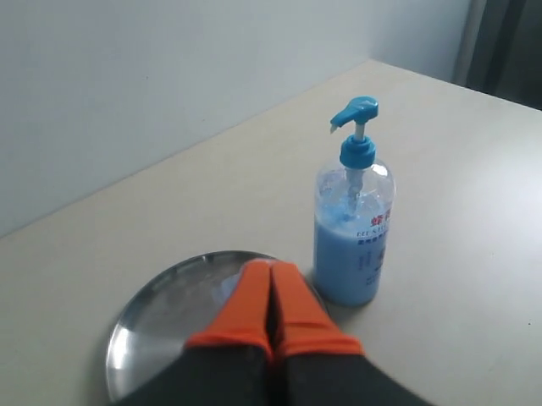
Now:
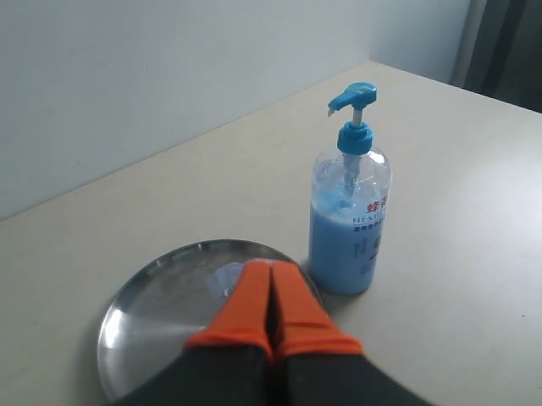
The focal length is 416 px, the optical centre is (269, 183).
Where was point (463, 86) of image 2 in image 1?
[465, 84]
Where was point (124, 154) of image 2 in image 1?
[126, 165]
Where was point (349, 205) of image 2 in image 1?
[353, 218]
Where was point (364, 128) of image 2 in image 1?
[367, 143]
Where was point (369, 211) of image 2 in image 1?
[373, 224]
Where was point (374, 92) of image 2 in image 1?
[376, 107]
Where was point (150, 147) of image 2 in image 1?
[152, 157]
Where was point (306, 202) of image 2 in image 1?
[309, 212]
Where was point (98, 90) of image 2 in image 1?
[98, 103]
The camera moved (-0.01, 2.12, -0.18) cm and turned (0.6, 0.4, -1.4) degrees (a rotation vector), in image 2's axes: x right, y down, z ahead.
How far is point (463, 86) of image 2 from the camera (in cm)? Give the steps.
Same point in image 1: (465, 84)
Lens distortion: small
With the camera's turn undone = (465, 84) rotated by (-0.6, -0.4, 1.4) degrees = (463, 94)
Shift in y = 94 - 86 = 8 px, too small to triangulate
Depth by eye ≈ 150.1 cm
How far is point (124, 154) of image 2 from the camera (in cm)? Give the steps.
Same point in image 1: (126, 165)
Lens distortion: small
With the camera's turn undone = (126, 165) rotated by (-0.6, -0.4, 1.4) degrees = (123, 166)
Shift in y = 166 - 154 = 12 px
Pixels from centre = 166 - 183 = -17 px
Depth = (focal length × move down - pixels from centre × move ahead) / shift = (416 × 2.12 - (-17) × (-0.18)) / 12 = (881.92 - 3.06) / 12 = 878.86 / 12 = 73.2 cm
